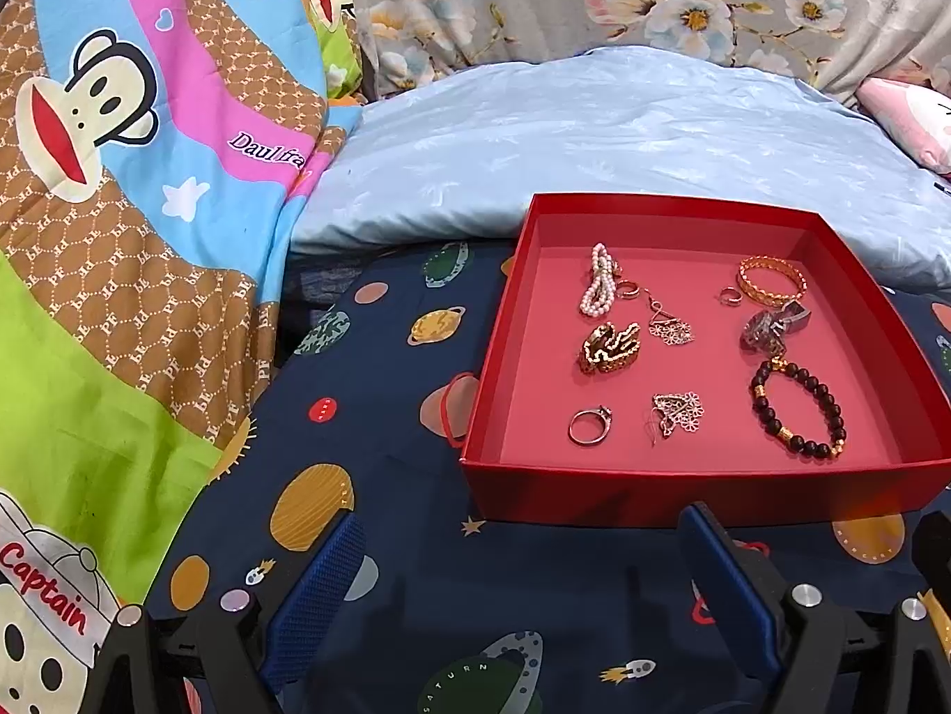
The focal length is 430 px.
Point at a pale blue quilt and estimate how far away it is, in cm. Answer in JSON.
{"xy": [623, 138], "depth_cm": 42.3}
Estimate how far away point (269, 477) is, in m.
0.214
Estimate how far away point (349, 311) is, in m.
0.319
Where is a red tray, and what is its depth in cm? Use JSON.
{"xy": [713, 494], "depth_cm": 14.4}
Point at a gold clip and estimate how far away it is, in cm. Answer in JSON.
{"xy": [610, 348], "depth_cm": 23.6}
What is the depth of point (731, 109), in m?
0.560
